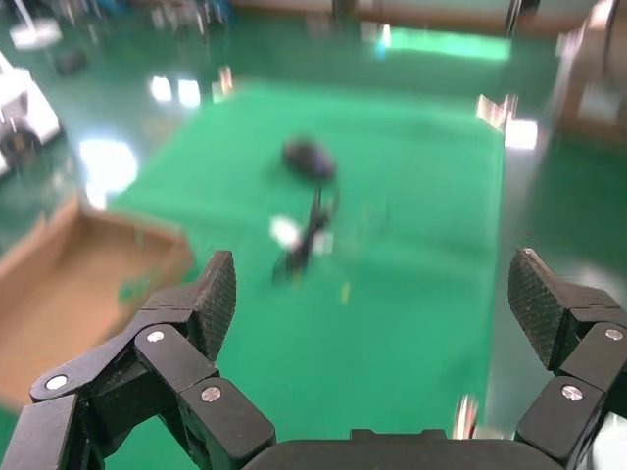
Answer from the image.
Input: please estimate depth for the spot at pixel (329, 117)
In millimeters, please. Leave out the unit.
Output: 721
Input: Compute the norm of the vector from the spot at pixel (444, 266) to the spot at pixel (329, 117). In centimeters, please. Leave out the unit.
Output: 34.6
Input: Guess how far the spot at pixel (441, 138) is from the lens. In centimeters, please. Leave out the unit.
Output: 66.3
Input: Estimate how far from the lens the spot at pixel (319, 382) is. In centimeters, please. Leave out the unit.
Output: 43.0
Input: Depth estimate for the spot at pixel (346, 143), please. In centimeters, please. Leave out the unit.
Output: 67.2
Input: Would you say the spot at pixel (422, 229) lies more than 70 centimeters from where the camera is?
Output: No.
